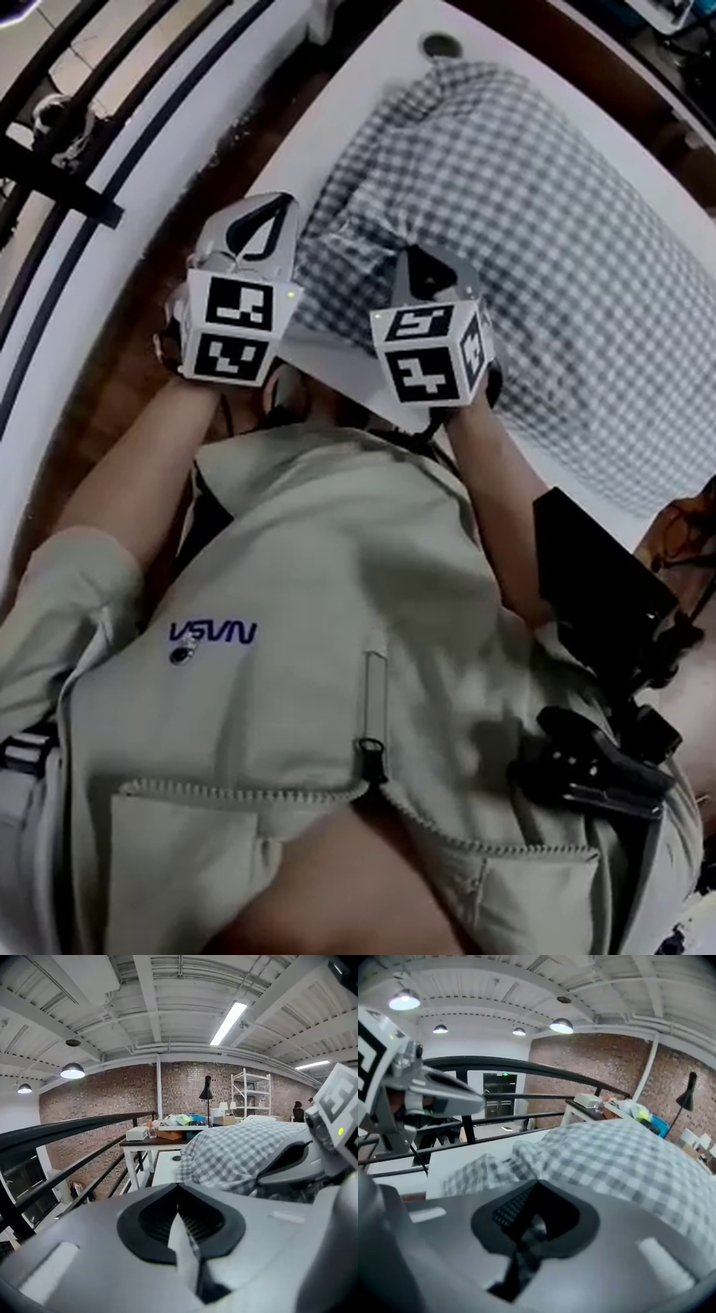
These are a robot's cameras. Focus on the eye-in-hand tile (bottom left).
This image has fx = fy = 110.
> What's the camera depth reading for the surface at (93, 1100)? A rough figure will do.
273cm
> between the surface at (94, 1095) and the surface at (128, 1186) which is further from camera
The surface at (94, 1095)
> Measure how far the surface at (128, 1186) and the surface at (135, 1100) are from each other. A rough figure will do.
243cm
